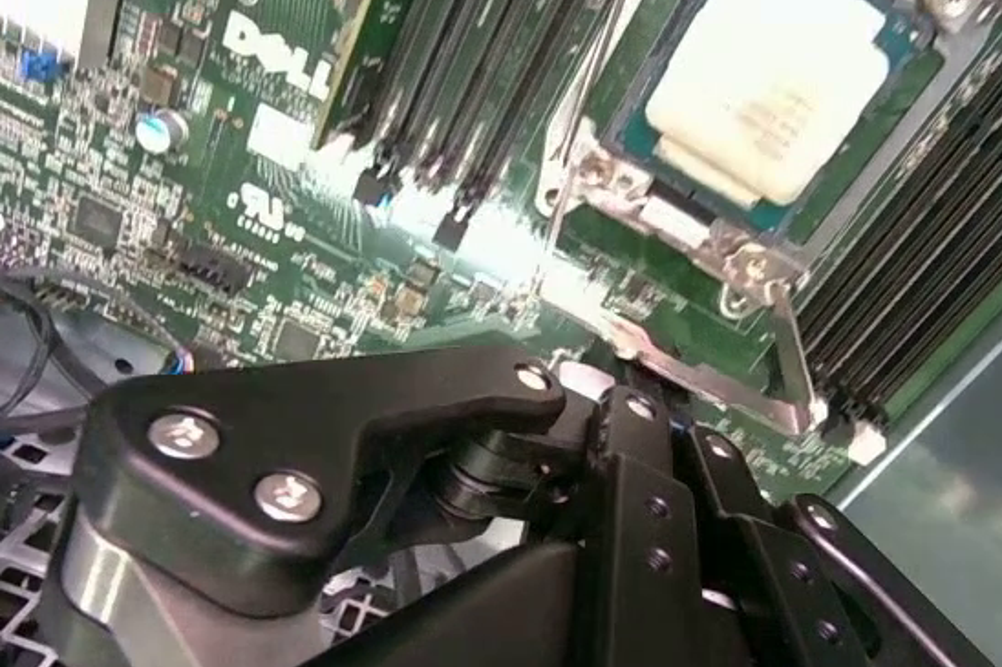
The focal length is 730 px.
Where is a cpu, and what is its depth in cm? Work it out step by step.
Pixel: (768, 86)
Endpoints: (687, 28), (848, 133)
Size in the image = sqrt((848 - 687)^2 + (133 - 28)^2) = 192 px
Physical size: about 4.4 cm
Distance = focal length * physical size / size in the image = 730 * 4.4 / 192 = 16.7 cm
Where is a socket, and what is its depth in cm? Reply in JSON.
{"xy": [681, 216], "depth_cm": 17.9}
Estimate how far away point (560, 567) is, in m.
0.084
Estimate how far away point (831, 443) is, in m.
0.199
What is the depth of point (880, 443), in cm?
19.9
